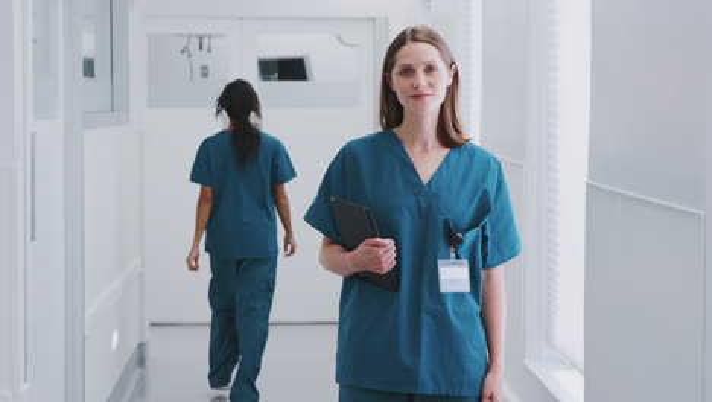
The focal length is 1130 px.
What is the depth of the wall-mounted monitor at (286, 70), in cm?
758.6
